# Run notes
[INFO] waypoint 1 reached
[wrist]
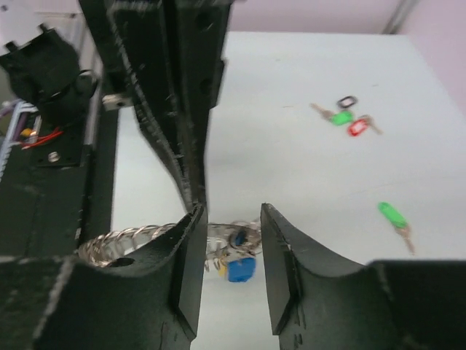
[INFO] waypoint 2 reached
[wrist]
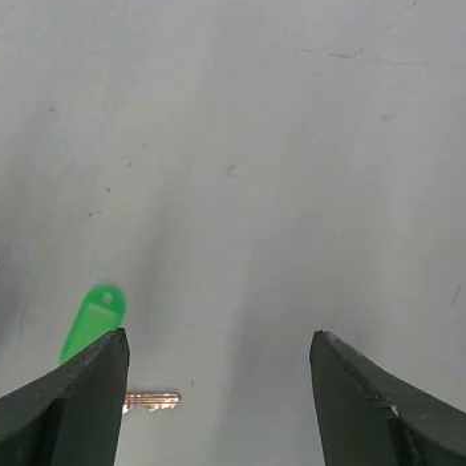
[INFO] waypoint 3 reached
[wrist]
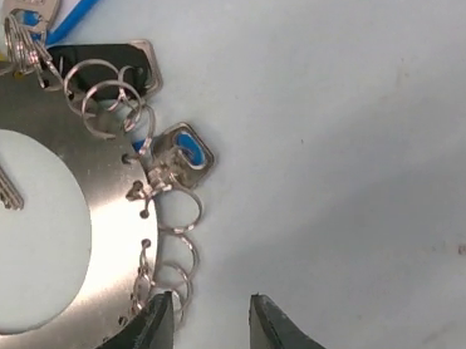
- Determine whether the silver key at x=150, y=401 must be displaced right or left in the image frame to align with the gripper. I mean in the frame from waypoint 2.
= right
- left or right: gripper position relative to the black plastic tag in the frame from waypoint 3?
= right
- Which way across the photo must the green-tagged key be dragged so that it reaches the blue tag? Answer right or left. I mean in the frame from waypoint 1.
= left
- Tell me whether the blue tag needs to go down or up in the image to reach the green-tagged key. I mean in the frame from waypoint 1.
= up
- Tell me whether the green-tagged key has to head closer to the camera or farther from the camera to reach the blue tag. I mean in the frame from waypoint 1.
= closer
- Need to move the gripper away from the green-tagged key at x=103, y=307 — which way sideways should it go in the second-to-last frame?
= right
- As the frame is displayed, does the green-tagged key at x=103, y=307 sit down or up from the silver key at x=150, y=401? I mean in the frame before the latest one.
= up
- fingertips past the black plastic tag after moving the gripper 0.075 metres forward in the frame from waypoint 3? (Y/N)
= N.
